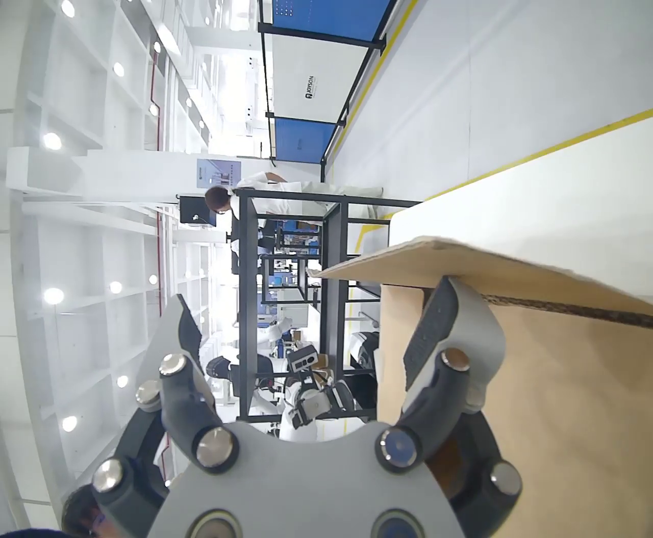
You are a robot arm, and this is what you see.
The 3D distance between point (95, 98) and point (144, 165) comes to 1.22 m.
The 3D distance between point (576, 397) and point (85, 369) comes to 5.01 m.
The 3D distance between point (282, 28) and point (107, 368) comes to 4.98 m.
